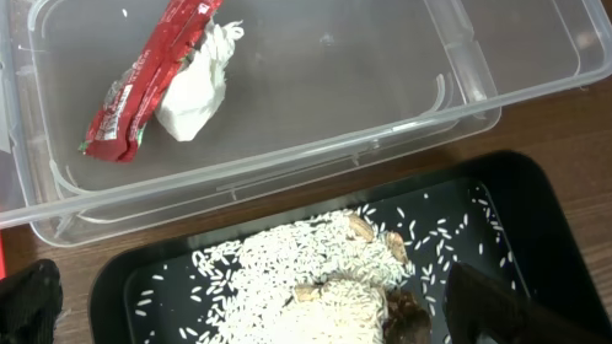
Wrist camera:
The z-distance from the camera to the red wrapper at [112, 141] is 21.0 centimeters.
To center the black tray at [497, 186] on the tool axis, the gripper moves 16.1 centimeters to the right and 6.9 centimeters down.
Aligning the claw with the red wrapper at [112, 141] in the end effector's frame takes 7.4 centimeters to the left and 2.0 centimeters down.
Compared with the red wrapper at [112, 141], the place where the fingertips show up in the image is lower.
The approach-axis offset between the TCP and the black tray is 15.4 centimeters.
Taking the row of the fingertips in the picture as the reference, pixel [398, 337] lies below it.
